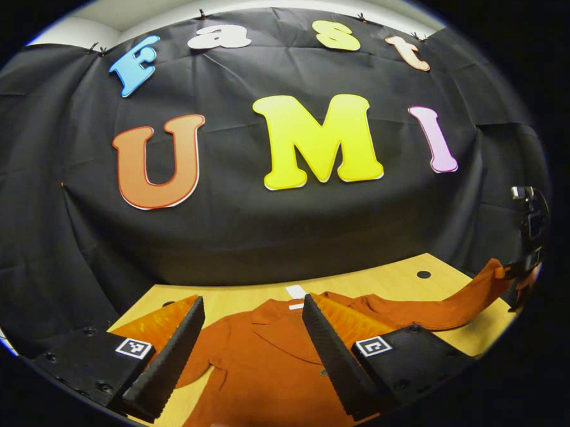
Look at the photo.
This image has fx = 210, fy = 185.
measured depth of the point at (x=318, y=186)	54.6 centimetres
the point at (x=295, y=238) observed depth	57.8 centimetres
the point at (x=420, y=276) observed depth	54.2 centimetres
